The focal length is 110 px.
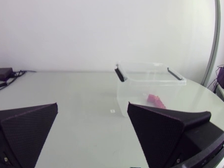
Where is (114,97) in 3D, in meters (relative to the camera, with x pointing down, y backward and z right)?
(0.067, -0.551, 0.015)

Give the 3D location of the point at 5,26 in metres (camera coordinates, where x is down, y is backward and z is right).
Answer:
(-0.400, -0.435, -0.724)

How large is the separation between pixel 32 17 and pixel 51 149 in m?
0.730

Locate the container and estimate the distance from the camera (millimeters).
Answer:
(149, 81), 343 millimeters

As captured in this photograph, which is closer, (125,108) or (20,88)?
(125,108)

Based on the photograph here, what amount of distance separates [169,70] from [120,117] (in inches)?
12.78

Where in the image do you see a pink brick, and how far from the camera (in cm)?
(155,99), 41.9 cm

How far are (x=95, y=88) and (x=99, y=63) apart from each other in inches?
9.02

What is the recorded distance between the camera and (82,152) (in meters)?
0.284

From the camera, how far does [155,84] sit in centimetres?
35.2

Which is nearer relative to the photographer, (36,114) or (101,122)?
(36,114)

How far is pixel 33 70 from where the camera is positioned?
66.5 cm

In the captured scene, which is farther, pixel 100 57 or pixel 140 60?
pixel 140 60

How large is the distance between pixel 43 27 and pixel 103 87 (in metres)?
0.530

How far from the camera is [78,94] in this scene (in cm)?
53.0

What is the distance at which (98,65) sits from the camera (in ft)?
2.509

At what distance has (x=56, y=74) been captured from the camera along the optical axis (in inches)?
26.39

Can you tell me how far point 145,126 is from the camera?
0.080 m

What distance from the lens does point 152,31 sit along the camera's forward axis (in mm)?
718
